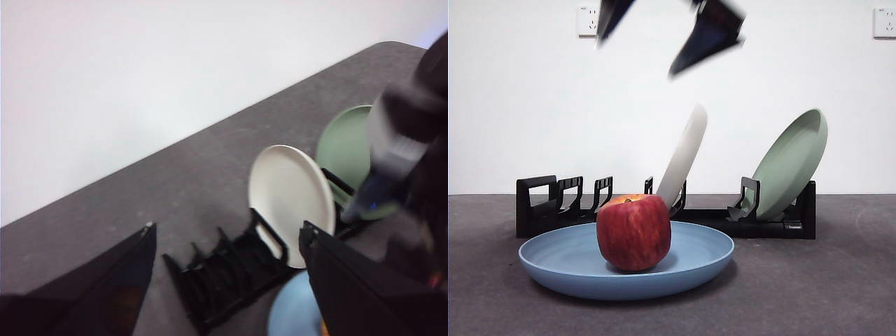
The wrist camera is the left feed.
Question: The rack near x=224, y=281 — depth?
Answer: 54 centimetres or so.

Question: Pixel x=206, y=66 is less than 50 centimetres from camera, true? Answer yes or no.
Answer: no

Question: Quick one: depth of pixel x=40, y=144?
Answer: It's roughly 75 centimetres from the lens.

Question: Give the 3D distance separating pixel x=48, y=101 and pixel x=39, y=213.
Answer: approx 29 centimetres

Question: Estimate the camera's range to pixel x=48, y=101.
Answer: Pixel x=48, y=101 sits about 71 centimetres away.

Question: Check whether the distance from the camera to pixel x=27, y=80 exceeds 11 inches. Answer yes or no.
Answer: yes

